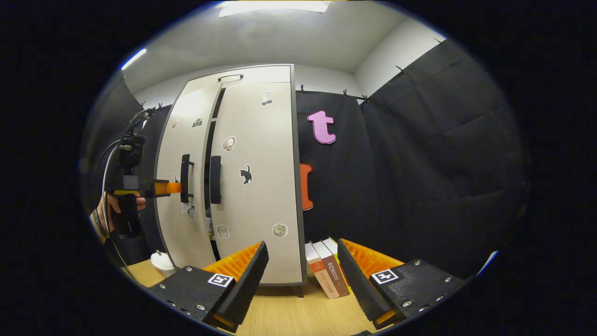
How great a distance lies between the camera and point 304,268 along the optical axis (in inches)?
15.24

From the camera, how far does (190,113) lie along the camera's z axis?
40.4 cm

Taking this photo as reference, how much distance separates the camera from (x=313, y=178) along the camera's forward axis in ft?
3.029

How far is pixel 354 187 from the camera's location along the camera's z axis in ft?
2.970

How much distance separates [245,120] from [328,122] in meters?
0.715

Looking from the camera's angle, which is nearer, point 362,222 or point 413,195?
point 413,195

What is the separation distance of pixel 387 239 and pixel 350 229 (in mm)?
269

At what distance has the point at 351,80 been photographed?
170.3 centimetres

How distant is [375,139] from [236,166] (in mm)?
950

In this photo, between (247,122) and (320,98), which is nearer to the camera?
(247,122)

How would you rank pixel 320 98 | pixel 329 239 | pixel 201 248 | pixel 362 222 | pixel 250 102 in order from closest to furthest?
pixel 201 248 → pixel 250 102 → pixel 329 239 → pixel 362 222 → pixel 320 98

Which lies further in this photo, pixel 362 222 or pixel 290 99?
pixel 362 222

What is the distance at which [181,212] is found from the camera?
1.095ft

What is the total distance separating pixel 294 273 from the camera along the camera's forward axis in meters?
0.376

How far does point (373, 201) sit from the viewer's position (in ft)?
2.883

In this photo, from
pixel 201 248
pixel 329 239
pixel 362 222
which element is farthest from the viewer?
pixel 362 222

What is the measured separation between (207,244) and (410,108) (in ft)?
3.844

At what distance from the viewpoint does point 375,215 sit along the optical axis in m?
0.857

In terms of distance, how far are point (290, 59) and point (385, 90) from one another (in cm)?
157.8

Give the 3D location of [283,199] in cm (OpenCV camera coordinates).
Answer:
(-4.3, 8.8, 41.0)

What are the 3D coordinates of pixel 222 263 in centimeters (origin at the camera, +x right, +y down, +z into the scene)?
(-6.2, 8.5, 8.7)

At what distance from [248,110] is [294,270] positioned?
2.039ft

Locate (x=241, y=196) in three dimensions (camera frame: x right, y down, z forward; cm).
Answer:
(-16.4, 8.0, 39.5)
